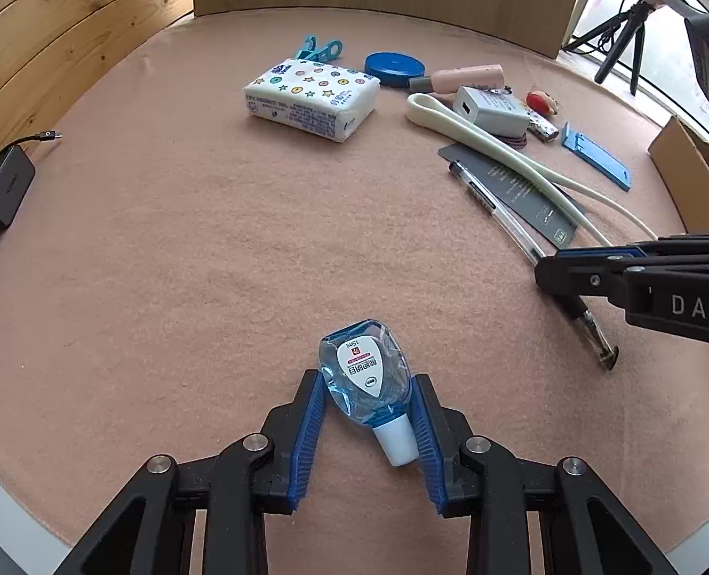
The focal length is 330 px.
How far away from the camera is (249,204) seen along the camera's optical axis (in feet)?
0.539

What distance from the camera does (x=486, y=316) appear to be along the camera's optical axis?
145mm

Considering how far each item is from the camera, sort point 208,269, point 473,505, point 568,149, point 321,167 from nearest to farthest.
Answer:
point 473,505
point 208,269
point 321,167
point 568,149

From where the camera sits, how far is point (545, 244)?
0.549 feet

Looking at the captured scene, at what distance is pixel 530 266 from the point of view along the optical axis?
0.521ft

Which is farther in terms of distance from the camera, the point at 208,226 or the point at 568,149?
the point at 568,149

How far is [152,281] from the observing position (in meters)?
0.142

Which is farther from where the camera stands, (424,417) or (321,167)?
(321,167)

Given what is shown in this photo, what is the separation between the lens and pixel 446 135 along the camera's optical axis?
0.650 ft

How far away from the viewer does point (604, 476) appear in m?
0.109

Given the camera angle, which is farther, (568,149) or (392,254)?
(568,149)

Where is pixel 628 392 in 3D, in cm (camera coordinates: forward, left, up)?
(12.9, -15.3, -5.8)

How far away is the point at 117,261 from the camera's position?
145 mm

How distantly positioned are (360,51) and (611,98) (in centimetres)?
36.4

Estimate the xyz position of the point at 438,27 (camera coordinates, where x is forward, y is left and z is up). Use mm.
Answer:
(320, -106, 343)

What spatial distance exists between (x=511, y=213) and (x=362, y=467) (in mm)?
157

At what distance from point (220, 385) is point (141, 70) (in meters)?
0.352

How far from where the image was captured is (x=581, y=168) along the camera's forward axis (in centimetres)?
20.6

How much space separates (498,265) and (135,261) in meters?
0.191

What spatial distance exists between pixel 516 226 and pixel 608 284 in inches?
2.96

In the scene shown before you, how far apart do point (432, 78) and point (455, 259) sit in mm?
152

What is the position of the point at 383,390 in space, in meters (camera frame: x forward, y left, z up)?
(0.111, -0.010, -0.036)

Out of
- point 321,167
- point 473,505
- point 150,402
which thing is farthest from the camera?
point 321,167
